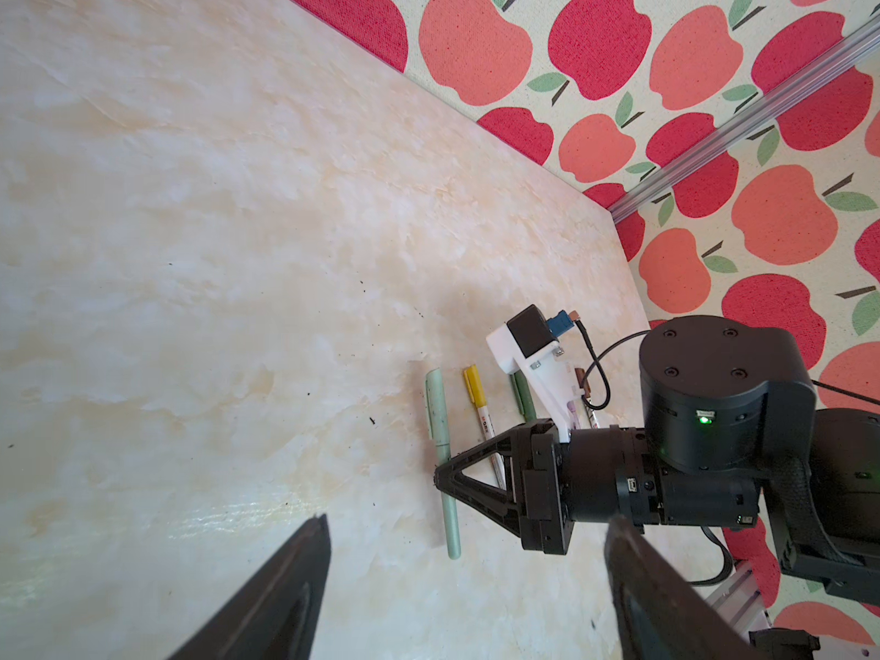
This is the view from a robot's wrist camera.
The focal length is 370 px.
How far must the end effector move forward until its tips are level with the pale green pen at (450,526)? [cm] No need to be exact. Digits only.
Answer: 14
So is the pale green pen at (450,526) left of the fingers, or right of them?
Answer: left
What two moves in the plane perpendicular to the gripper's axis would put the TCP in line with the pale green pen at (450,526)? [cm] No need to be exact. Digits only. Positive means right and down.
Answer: [-1, 19]
